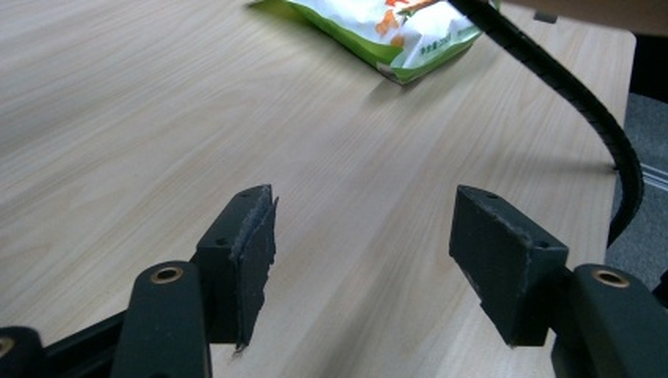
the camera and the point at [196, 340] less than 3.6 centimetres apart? no
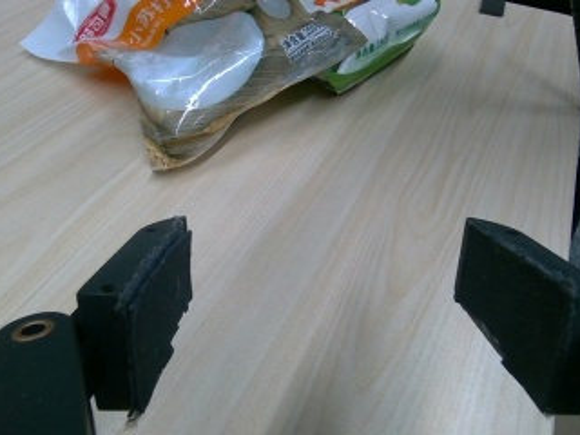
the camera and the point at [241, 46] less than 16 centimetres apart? no
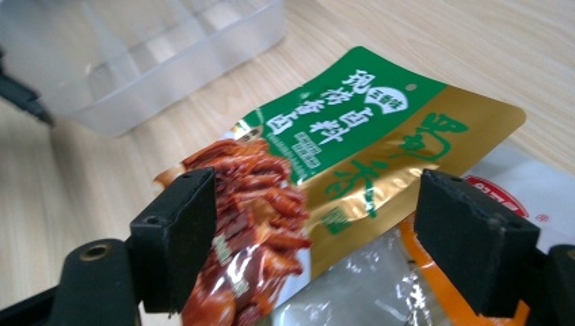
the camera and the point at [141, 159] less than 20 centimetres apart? no
